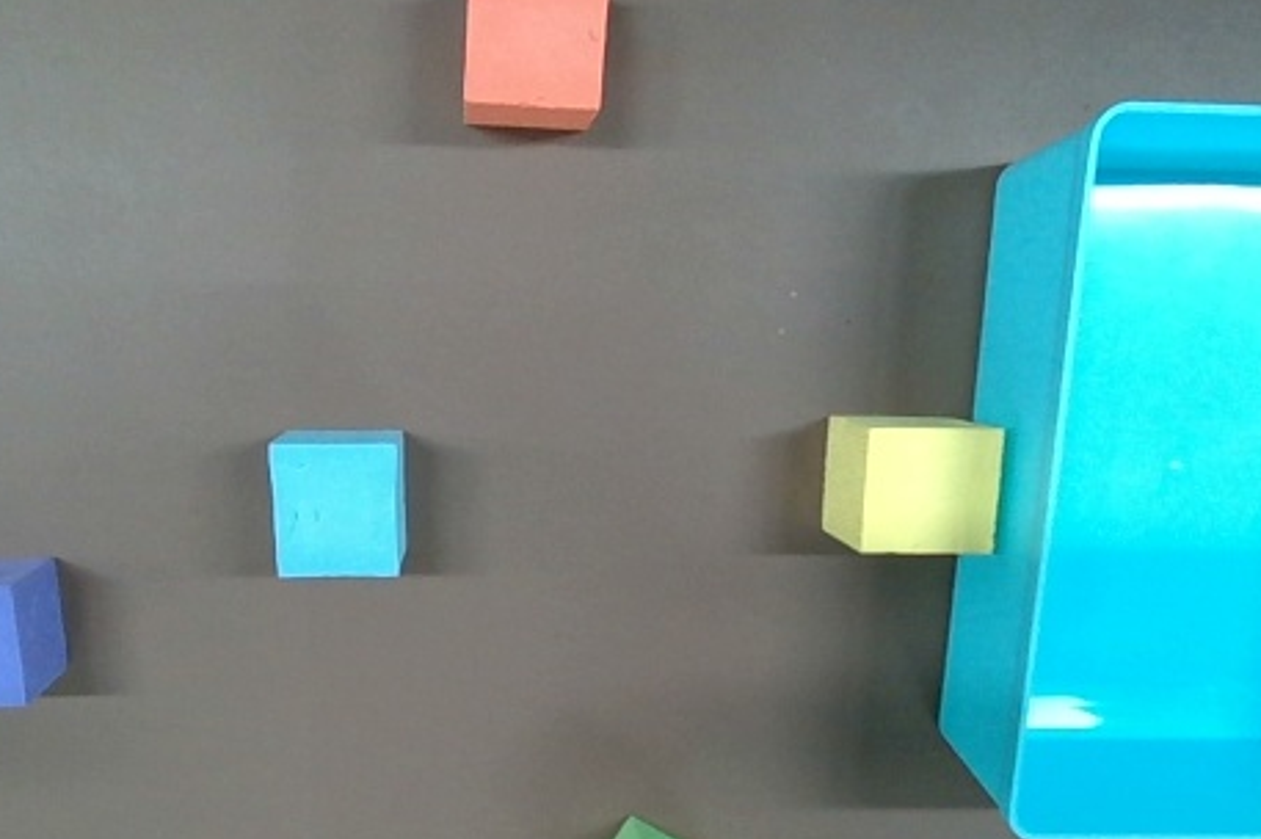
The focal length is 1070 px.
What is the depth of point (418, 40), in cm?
50.5
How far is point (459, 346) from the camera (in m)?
0.54
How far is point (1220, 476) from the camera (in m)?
0.56
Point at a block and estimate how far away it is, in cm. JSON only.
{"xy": [539, 6], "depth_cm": 44.7}
